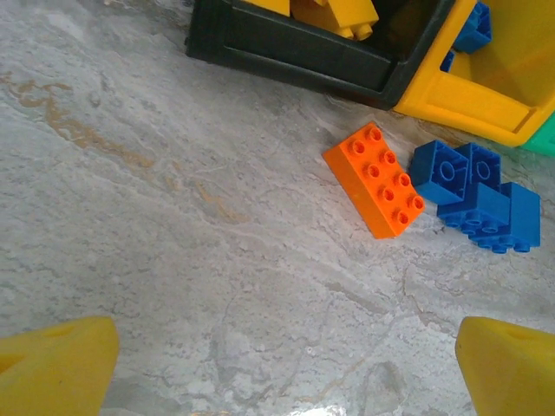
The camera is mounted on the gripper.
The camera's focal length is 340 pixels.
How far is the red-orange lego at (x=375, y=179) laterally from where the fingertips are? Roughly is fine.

Right by 50 mm.

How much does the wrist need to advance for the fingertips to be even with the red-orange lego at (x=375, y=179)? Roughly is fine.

111 mm.

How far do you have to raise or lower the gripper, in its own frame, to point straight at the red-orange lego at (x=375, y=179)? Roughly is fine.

Up by 4 mm.

